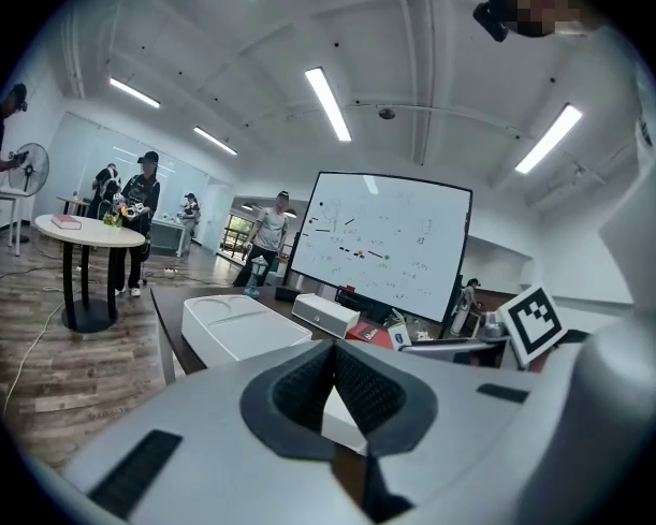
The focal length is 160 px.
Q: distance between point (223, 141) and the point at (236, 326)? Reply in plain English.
About 4.68 metres, straight-line.

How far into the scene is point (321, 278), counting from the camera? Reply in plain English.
1.19 metres or so.

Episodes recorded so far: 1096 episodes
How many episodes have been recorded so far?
1096 episodes

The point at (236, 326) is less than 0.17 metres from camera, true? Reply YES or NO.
NO

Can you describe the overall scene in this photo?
The photo shows a large indoor room with a wood-look floor, long ceiling lights and a big whiteboard, seen past a gripper in the foreground. Boxes and other items sit on a dark table in front of the gripper. Several people are standing around the room, and a round white table is on the left.

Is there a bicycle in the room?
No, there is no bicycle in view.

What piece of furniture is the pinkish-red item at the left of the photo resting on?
It is resting on the round white table.

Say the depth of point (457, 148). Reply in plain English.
Point (457, 148) sits about 2.04 metres away.

